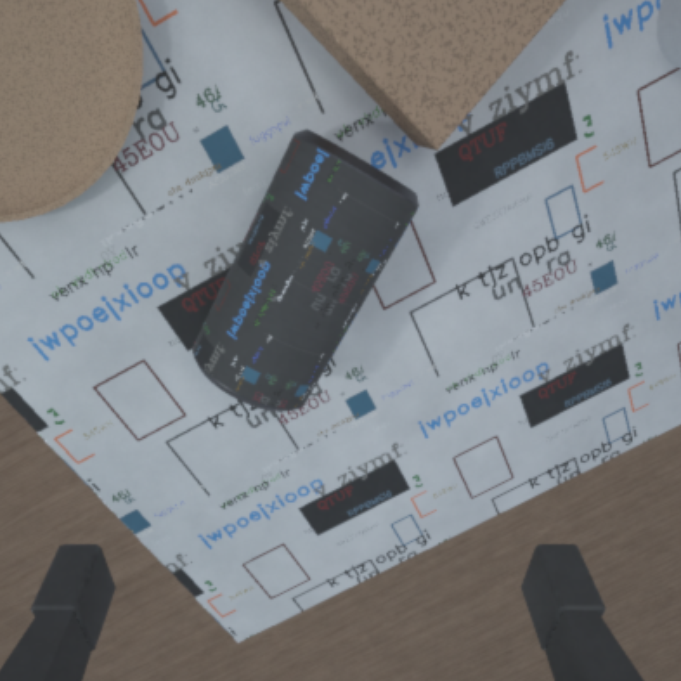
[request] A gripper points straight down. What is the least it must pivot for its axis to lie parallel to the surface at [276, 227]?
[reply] approximately 38 deg
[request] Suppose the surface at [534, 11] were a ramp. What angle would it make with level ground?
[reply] approximately 0 deg
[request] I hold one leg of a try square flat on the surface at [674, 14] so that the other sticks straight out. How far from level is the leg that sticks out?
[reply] approximately 0 deg
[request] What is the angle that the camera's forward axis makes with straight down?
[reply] approximately 26 deg
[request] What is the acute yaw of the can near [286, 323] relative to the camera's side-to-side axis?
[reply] approximately 60 deg
